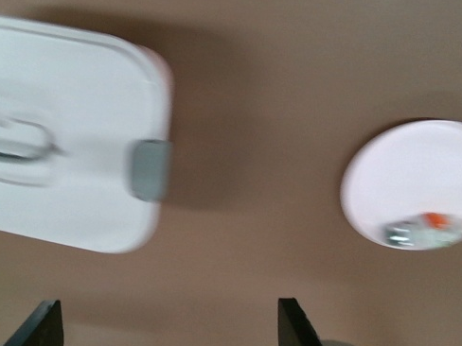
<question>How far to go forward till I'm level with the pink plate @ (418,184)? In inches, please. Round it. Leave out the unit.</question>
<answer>12</answer>
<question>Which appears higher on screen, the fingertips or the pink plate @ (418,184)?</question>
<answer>the pink plate @ (418,184)</answer>
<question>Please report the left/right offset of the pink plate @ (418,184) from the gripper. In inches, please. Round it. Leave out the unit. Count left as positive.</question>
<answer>-12</answer>
